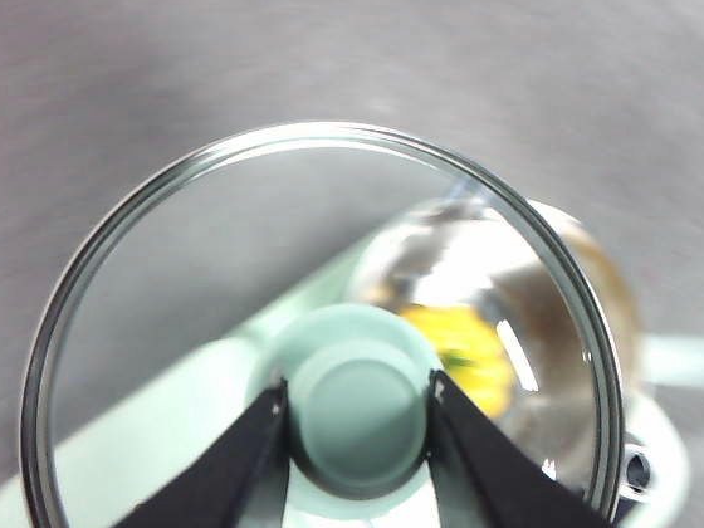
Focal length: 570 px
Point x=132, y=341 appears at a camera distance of 39.4 centimeters.
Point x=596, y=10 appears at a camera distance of 54.1 centimeters.
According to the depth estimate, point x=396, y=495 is 10.9 centimeters from the camera.
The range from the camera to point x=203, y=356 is 31.4 centimeters.
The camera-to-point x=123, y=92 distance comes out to 44.5 centimeters.
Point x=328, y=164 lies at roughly 45.3 centimeters from the camera.
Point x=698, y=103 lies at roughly 52.8 centimeters from the camera.
